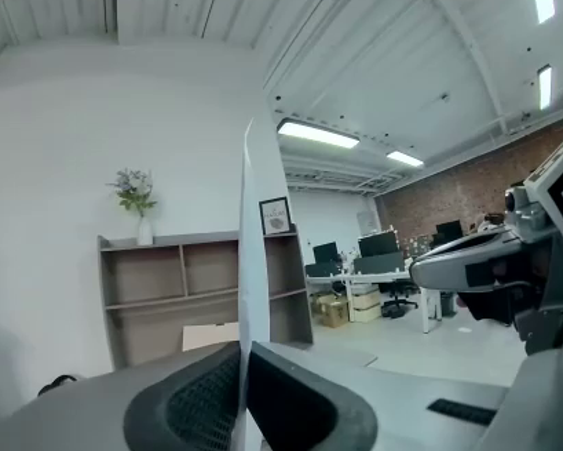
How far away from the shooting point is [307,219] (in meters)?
4.57

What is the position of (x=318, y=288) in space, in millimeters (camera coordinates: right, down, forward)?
(740, 1212, 3937)

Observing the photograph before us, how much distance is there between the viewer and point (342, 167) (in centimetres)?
432.3

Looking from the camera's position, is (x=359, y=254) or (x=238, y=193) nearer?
(x=238, y=193)

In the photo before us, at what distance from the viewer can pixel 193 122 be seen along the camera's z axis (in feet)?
3.35

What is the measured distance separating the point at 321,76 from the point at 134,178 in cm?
237.0

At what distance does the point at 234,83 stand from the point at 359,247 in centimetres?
284.4

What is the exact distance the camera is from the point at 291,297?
1069 mm

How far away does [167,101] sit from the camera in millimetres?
964

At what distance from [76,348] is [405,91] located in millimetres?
3990

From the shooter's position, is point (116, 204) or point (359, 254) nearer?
point (116, 204)

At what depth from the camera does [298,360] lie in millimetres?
84

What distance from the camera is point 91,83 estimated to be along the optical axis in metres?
0.74

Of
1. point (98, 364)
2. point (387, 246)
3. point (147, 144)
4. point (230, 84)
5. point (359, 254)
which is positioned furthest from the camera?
point (359, 254)

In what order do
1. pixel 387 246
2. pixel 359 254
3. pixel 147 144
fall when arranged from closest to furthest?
pixel 147 144 < pixel 387 246 < pixel 359 254

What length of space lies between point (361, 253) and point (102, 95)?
348.3 centimetres

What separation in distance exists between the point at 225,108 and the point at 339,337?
292.7 centimetres

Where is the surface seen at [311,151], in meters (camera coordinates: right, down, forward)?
(0.559, -1.324, 3.671)

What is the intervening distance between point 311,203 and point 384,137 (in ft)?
6.58

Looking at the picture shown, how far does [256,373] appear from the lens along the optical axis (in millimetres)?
88

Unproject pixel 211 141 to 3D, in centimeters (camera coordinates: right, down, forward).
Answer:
(-36.9, -46.7, 105.2)

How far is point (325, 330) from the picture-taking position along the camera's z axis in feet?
9.88

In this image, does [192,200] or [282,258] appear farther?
[282,258]
